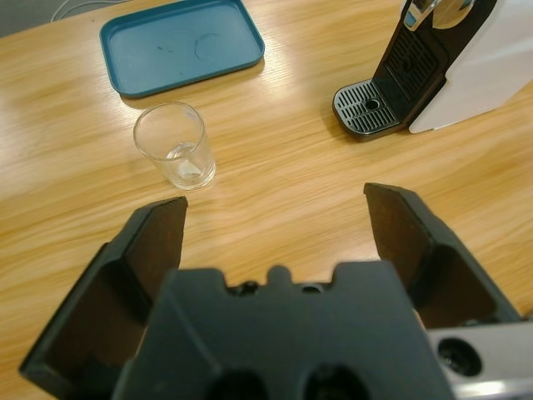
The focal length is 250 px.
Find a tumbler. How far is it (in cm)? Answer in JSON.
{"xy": [173, 145], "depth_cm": 34.3}
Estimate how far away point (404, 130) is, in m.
0.366
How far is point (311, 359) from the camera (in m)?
0.042
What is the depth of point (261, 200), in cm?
32.6
